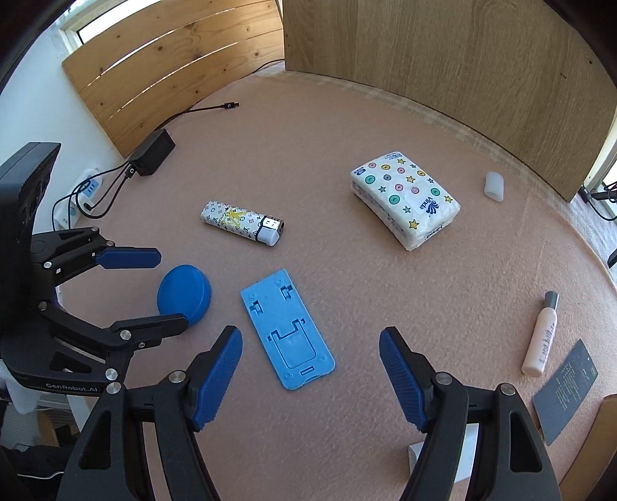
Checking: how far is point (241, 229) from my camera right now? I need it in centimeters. 18.4
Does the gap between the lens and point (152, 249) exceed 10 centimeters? yes
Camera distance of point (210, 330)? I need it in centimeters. 16.3
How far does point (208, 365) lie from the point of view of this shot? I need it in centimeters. 8.1
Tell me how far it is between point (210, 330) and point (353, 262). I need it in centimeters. 11.8
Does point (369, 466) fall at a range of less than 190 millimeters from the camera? yes
